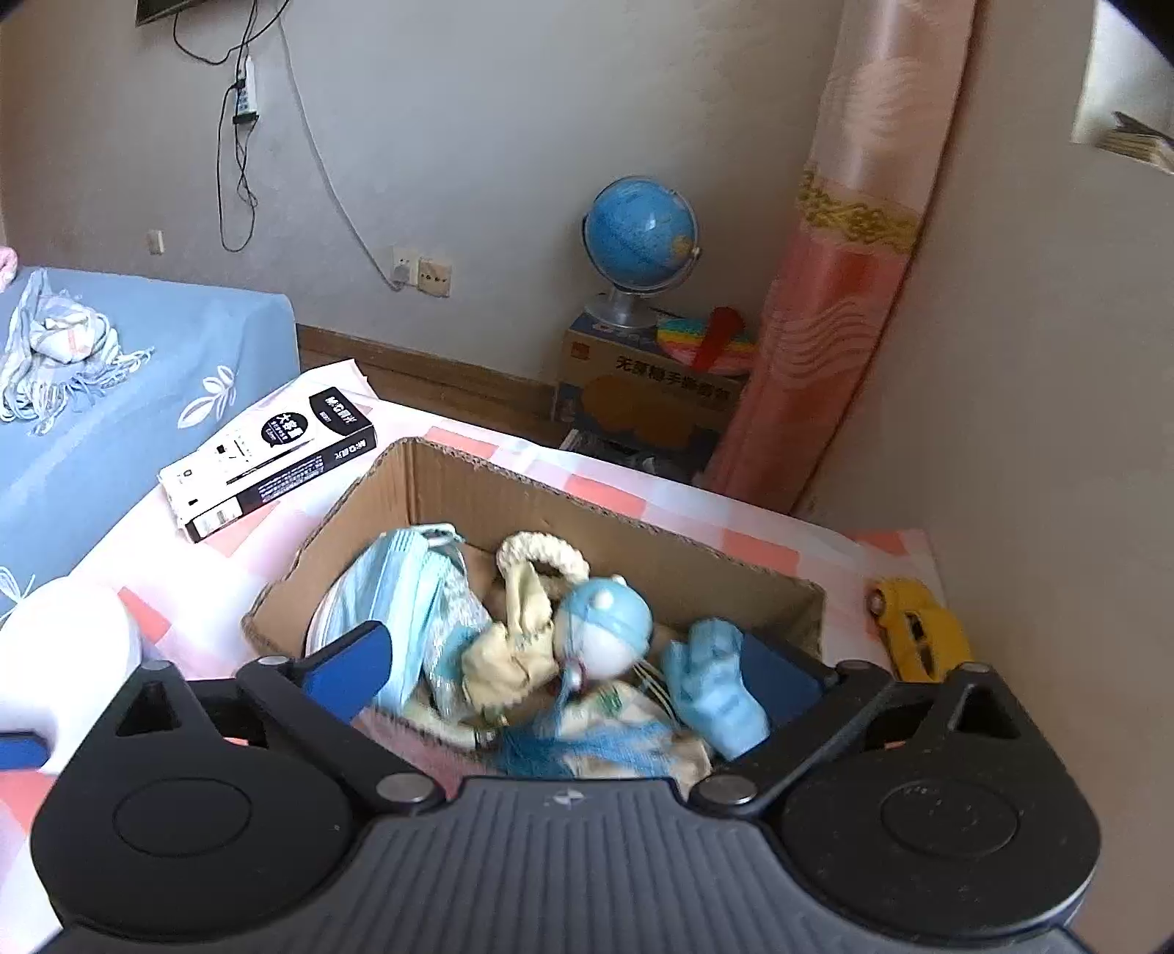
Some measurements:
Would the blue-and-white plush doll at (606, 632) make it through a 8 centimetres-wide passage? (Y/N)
Y
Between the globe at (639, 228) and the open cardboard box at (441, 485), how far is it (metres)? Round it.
That's roughly 0.72 metres.
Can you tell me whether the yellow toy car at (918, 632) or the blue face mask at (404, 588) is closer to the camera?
That would be the blue face mask.
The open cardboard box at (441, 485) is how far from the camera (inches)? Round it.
The camera is 11 inches from the open cardboard box at (441, 485).
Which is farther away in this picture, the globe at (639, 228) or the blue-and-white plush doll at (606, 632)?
Farther: the globe
